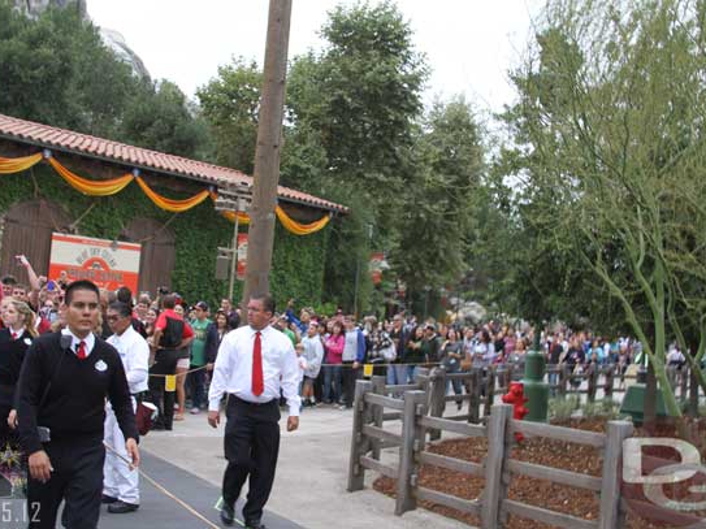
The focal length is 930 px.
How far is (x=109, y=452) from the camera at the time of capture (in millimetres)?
8353

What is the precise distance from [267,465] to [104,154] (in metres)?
16.8

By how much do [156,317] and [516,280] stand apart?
19.5ft

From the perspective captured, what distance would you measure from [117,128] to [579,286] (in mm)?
35838

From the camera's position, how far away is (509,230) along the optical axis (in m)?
14.1

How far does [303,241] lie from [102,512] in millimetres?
21260

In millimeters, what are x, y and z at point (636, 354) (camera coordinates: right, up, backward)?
(10436, -3303, -34424)

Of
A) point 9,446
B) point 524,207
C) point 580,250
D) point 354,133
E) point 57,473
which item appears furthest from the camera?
point 354,133

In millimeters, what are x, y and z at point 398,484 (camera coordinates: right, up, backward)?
(459, -2218, -9412)

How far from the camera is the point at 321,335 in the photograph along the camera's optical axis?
19697mm

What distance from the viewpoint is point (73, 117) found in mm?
42992

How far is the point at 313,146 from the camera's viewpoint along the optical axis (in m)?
36.4

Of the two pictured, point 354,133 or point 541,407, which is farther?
point 354,133

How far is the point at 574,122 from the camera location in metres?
8.83

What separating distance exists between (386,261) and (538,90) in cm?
3494

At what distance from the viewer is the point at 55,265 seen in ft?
72.9

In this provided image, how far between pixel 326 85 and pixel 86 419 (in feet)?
106

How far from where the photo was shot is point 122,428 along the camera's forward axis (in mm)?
5354

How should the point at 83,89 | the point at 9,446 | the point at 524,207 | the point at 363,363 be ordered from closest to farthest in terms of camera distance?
the point at 9,446, the point at 524,207, the point at 363,363, the point at 83,89

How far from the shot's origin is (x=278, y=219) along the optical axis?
27.6 metres

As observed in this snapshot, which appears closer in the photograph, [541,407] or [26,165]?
[541,407]

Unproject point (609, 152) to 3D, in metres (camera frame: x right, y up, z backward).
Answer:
(2.39, 1.04, -8.72)

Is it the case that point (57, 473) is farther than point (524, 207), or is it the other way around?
point (524, 207)
